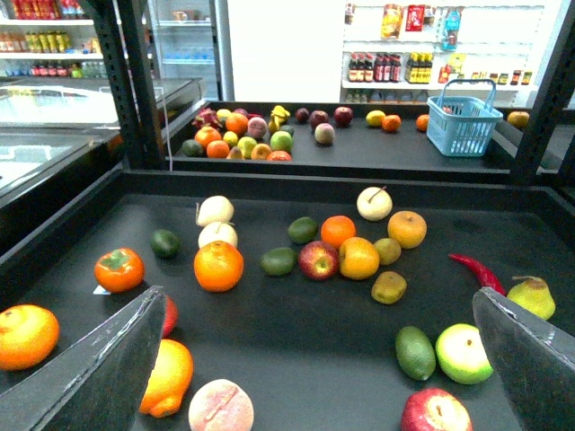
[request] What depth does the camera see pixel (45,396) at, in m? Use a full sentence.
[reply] Relative to the camera, pixel (45,396) sits at a depth of 0.061 m.
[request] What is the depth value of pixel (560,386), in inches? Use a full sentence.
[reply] In this image, the depth of pixel (560,386) is roughly 2.9 in.
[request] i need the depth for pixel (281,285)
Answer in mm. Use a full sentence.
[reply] The depth of pixel (281,285) is 727 mm.
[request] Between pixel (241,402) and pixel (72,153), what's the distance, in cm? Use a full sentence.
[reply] As the crow flies, pixel (241,402) to pixel (72,153) is 88.0 cm.
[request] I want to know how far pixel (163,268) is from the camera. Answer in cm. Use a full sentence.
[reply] The z-distance from the camera to pixel (163,268) is 77.1 cm.
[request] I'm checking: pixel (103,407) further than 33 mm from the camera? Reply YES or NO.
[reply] YES
